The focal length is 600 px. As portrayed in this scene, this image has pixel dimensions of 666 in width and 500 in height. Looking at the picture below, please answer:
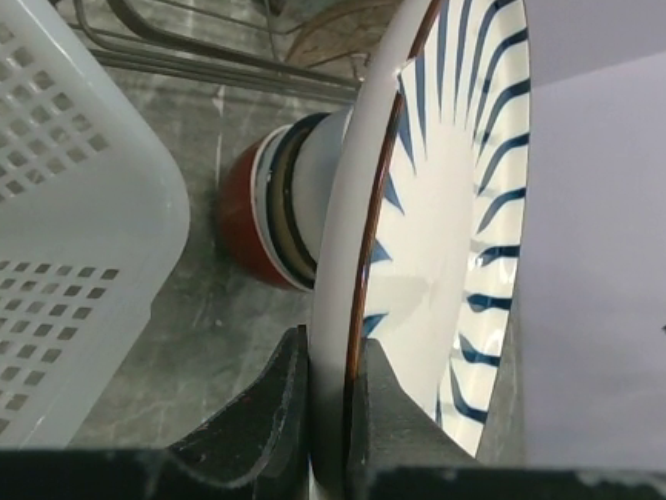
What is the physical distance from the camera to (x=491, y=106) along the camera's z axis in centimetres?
23.1

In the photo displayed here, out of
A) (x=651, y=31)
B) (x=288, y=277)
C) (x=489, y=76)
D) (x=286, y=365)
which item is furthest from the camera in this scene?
(x=651, y=31)

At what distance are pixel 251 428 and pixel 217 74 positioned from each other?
0.40 metres

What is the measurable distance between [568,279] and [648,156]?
21.4cm

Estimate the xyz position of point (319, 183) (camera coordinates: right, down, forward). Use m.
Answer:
(-0.007, -0.036, 0.338)

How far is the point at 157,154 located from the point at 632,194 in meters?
0.80

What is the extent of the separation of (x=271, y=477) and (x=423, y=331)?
0.15 m

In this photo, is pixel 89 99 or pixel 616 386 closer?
pixel 89 99

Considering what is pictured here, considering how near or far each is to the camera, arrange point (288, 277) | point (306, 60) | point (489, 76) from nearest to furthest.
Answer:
point (489, 76), point (288, 277), point (306, 60)

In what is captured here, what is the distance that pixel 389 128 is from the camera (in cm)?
11.7

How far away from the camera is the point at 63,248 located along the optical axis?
0.923 ft

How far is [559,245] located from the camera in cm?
92.2

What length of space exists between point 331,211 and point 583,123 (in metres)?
0.93

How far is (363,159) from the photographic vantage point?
0.12 metres

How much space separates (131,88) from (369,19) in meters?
0.19

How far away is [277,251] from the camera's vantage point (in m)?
0.37

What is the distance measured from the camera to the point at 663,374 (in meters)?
0.80

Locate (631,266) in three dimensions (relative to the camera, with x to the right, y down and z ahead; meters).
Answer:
(0.435, 0.025, 0.852)

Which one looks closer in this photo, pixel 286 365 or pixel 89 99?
pixel 286 365

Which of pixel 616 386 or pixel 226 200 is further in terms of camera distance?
pixel 616 386

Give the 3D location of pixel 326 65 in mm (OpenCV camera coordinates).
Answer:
(-5, -152, 503)

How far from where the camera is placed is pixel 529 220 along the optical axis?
0.96 metres

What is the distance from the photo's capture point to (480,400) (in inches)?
10.47
